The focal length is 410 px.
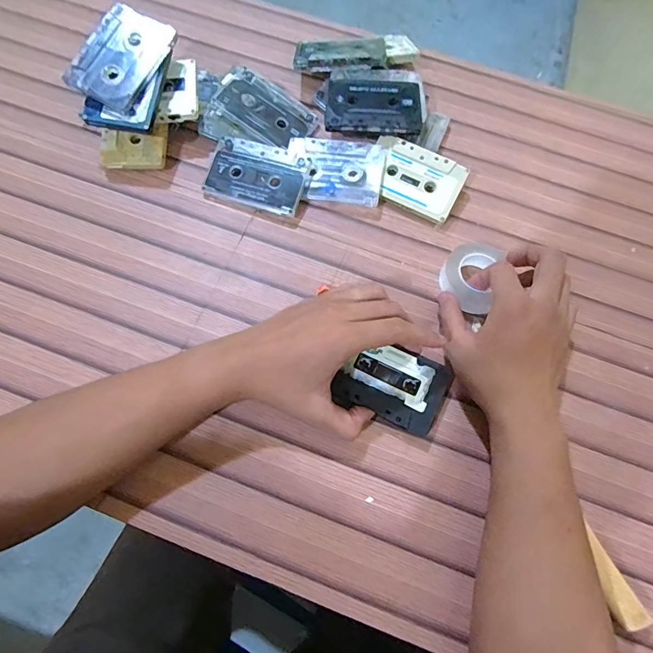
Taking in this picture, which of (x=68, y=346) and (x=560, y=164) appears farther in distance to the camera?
(x=560, y=164)

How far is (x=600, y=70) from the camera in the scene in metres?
1.240

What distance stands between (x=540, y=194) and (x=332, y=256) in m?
0.241

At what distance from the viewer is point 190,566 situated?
17.47 inches

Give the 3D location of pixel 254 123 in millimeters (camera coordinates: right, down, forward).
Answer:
(-77, -216, 447)

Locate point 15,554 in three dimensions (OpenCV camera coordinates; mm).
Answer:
(-720, 527, 950)

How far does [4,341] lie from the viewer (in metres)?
0.366

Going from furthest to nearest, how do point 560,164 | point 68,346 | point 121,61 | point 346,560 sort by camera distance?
point 560,164 > point 121,61 > point 68,346 > point 346,560

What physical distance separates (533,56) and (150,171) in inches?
68.58

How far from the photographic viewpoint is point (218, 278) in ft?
1.290

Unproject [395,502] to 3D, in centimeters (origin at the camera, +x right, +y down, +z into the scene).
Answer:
(5.4, 14.0, 32.6)

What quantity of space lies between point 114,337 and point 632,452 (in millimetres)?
458

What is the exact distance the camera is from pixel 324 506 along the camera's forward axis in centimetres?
32.1

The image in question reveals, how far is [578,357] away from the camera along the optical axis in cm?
38.0

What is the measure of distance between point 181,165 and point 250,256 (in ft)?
0.433

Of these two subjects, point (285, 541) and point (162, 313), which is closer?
point (285, 541)

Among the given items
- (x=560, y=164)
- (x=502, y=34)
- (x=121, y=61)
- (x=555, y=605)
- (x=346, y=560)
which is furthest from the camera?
(x=502, y=34)

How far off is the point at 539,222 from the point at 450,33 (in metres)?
1.634

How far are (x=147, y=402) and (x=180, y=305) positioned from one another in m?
0.123

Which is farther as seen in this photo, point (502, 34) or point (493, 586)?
point (502, 34)

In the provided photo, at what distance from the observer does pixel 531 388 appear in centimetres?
30.1

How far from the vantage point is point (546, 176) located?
18.10 inches

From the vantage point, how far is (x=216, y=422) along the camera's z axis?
34.2cm
